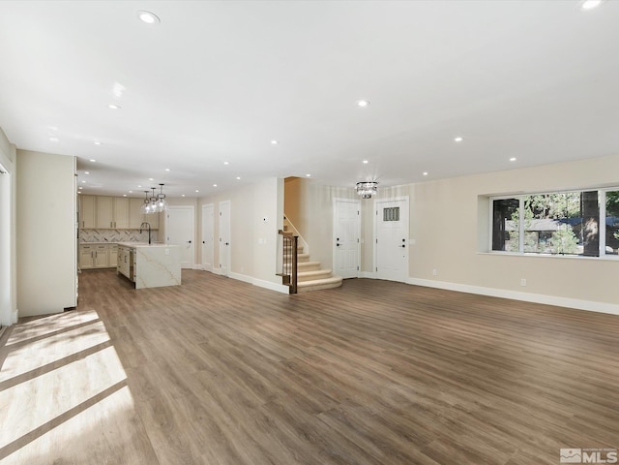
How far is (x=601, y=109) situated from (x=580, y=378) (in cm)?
270

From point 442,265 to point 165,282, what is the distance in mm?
6766

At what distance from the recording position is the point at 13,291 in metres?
4.66

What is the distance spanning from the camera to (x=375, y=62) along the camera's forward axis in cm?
236

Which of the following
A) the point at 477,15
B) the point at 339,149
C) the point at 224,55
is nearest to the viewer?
the point at 477,15

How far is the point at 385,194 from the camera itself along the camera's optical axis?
29.2 feet

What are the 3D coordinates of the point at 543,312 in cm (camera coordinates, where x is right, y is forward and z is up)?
(397, 536, -136)

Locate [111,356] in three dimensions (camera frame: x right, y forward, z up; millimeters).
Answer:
(-2161, 3443, -1358)

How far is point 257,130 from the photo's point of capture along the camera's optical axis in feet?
13.0

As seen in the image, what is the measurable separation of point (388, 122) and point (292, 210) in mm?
5774

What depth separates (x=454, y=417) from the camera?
91.6 inches

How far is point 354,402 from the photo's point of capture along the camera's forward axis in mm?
2525

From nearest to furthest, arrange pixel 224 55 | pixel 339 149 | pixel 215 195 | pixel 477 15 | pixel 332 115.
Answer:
pixel 477 15 → pixel 224 55 → pixel 332 115 → pixel 339 149 → pixel 215 195

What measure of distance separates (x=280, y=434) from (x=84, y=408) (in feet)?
5.19

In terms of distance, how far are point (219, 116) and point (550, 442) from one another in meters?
3.96

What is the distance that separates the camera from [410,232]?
823cm

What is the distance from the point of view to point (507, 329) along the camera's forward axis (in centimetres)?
441

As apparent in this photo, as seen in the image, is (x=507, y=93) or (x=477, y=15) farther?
(x=507, y=93)

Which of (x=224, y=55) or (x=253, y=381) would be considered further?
(x=253, y=381)

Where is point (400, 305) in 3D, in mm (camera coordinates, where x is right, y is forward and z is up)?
(1695, 5844, -1354)

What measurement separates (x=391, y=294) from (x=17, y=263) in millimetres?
6651

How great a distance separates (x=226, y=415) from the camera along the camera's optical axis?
2352 mm

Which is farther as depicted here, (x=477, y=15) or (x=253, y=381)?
(x=253, y=381)
